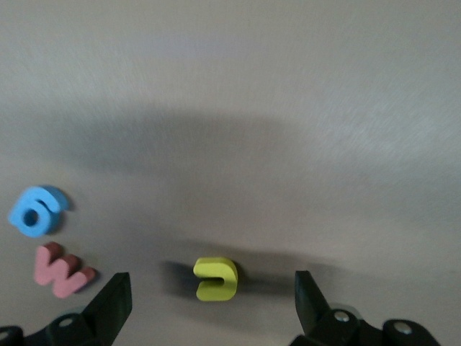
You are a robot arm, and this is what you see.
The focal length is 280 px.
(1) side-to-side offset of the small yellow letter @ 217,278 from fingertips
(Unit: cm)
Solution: Right by 0.2 cm
